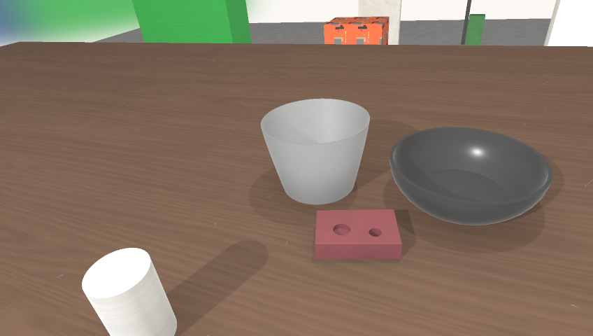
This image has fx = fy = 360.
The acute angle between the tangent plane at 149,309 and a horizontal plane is 90 deg.
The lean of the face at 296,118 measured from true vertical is 10 deg.
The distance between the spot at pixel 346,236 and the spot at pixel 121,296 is 15.1 centimeters.
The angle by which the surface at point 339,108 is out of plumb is 8 deg.
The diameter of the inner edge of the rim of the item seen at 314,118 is 9.4 centimeters.
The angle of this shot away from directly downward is 58 deg.
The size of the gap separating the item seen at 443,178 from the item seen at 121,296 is 18.8 centimeters.
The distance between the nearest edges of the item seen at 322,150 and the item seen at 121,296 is 12.8 centimeters.
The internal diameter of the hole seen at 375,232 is 0.9 centimeters.
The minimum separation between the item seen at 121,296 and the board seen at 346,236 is 10.4 centimeters.
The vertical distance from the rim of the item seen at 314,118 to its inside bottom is 6.7 centimeters.
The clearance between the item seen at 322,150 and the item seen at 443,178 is 2.3 centimeters.
